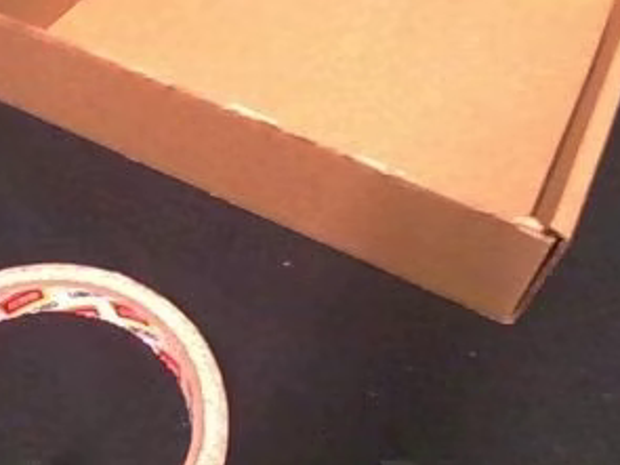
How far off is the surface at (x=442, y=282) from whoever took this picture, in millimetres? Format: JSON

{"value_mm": 246}

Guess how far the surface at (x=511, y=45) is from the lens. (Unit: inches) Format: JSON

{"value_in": 13.3}

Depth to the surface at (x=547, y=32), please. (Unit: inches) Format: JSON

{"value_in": 13.7}

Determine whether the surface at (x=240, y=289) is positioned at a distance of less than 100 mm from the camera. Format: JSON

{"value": false}

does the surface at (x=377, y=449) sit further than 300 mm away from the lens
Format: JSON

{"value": false}

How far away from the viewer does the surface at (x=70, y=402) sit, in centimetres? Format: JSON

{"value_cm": 20.9}

